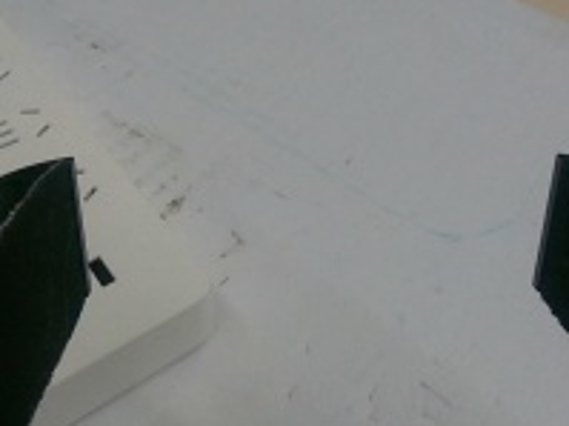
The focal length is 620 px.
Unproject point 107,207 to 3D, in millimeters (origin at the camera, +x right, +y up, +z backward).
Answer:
(-65, 2, -224)

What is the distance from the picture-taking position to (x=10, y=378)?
82 mm

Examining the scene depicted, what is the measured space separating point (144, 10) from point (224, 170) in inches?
5.42

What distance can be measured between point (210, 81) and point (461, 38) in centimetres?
15.0

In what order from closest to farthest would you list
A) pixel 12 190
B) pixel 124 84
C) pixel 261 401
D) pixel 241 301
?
pixel 12 190 < pixel 261 401 < pixel 241 301 < pixel 124 84

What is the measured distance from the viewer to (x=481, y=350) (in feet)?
0.76

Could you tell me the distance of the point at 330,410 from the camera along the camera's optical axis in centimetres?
21.2

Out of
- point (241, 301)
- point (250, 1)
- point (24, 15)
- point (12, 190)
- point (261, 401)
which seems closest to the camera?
point (12, 190)

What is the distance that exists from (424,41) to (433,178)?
0.11 meters

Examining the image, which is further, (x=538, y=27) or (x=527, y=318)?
(x=538, y=27)

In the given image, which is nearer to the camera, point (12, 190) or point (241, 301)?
point (12, 190)

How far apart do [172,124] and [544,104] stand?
191 mm

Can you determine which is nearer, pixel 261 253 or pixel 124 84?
pixel 261 253

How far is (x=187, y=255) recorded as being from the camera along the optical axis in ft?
0.70

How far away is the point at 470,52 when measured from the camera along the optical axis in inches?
13.93

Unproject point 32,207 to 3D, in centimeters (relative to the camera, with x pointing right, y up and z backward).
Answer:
(-3.8, 0.1, -9.2)

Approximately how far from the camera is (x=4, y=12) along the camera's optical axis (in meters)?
0.35

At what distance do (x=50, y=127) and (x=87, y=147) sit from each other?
0.066ft

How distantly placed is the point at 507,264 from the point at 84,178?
0.567 feet

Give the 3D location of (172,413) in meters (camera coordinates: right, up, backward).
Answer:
(-0.038, -0.067, -0.206)

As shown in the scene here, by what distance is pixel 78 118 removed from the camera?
9.98 inches

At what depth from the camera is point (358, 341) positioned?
0.753 ft

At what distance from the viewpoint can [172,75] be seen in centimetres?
32.2
